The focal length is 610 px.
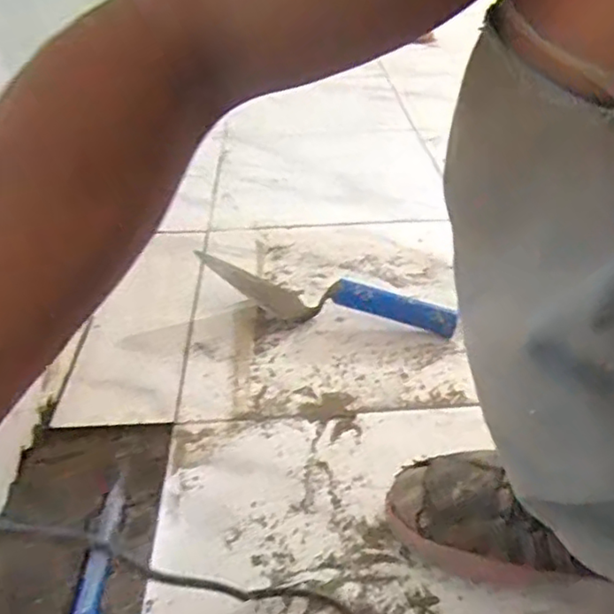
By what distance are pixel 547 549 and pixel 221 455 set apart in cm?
29.5

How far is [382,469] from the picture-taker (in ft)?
1.840

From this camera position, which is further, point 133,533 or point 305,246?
point 305,246

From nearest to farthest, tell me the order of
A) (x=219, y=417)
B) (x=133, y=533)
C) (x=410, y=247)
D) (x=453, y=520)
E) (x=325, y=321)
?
(x=453, y=520)
(x=133, y=533)
(x=219, y=417)
(x=325, y=321)
(x=410, y=247)

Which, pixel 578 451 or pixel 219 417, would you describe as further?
pixel 219 417

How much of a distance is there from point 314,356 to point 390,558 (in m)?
0.252

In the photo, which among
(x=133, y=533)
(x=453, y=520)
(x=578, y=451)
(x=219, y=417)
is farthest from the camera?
(x=219, y=417)

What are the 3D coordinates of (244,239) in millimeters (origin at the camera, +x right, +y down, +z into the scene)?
(-88, -96, 866)

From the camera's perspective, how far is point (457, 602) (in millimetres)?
463

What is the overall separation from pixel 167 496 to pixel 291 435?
12.7 centimetres

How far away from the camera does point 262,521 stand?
525mm

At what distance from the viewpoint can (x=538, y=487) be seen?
0.354m

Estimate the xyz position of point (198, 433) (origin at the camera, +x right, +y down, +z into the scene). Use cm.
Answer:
(-10.6, 12.4, 60.6)

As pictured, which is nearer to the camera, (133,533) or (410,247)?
(133,533)

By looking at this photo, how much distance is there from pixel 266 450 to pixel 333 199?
571mm

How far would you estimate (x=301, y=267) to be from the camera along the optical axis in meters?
0.824

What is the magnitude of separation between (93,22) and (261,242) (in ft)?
1.993

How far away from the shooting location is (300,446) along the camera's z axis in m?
0.587

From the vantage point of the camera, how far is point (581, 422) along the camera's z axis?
0.299 metres

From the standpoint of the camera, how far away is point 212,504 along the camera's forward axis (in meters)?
0.540

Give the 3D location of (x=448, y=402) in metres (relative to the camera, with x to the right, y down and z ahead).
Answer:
(0.146, 0.099, 0.628)

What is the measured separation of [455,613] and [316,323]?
360 millimetres

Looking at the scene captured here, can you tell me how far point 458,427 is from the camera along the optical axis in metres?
0.590
